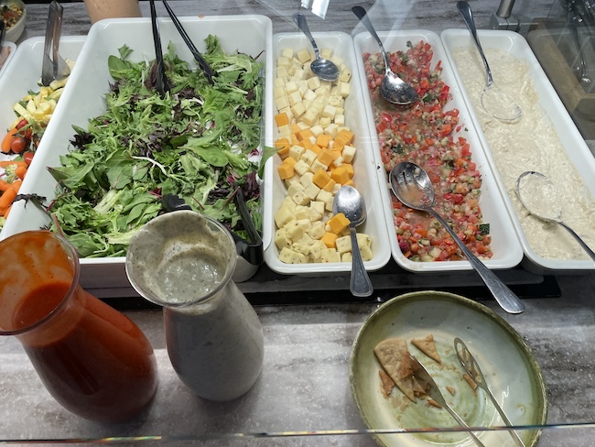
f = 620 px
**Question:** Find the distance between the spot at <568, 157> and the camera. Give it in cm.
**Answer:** From the lens, the spot at <568, 157> is about 99.8 cm away.

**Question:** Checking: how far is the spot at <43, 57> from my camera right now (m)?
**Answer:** From the viewpoint of this photo, the spot at <43, 57> is 1.123 m away.

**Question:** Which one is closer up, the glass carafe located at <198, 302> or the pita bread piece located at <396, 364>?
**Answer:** In the depth comparison of the glass carafe located at <198, 302> and the pita bread piece located at <396, 364>, the closer one is the glass carafe.

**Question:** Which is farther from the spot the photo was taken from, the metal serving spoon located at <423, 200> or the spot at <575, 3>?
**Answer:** From the camera's viewpoint, the farther of the metal serving spoon located at <423, 200> and the spot at <575, 3> is the spot at <575, 3>.

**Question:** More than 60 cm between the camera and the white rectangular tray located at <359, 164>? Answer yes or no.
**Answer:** yes

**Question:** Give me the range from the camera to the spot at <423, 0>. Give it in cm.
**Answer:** In this image, the depth of the spot at <423, 0> is roughly 117.9 cm.

